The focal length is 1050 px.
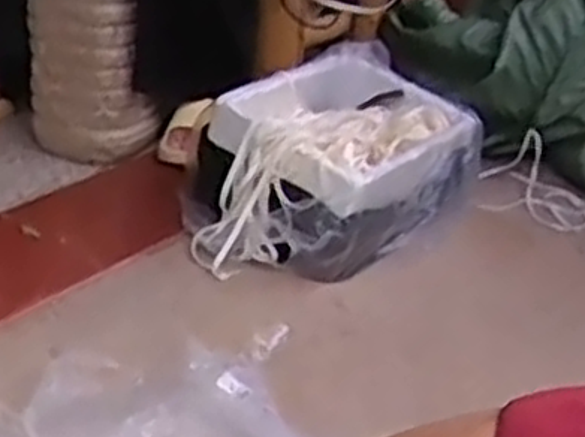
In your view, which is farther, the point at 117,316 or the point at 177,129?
the point at 177,129

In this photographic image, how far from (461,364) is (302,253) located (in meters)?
0.26

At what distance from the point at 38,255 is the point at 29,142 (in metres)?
0.32

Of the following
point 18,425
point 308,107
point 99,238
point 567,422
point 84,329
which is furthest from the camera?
point 308,107

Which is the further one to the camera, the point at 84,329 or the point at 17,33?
the point at 17,33

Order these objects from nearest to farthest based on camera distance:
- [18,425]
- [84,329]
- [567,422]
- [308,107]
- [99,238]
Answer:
[567,422] < [18,425] < [84,329] < [99,238] < [308,107]

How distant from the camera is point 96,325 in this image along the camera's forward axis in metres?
1.21

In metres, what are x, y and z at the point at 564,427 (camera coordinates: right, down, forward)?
(0.082, 0.063, 0.317)

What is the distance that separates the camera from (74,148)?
1522 millimetres

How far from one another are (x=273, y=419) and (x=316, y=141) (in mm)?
399

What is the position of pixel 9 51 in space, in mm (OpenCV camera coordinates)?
(-413, -244, 1520)

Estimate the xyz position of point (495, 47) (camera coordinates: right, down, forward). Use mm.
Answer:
(308, -259, 1621)

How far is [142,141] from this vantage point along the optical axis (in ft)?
5.05

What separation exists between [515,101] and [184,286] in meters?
0.61

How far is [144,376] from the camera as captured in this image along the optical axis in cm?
104.8

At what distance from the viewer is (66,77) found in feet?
4.86

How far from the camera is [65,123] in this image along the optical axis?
150.5 cm

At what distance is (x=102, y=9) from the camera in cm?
144.1

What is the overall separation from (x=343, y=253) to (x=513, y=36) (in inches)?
19.11

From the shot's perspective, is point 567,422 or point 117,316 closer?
point 567,422

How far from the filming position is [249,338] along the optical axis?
1223mm

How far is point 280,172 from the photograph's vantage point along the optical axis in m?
1.33

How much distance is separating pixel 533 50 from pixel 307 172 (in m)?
0.44
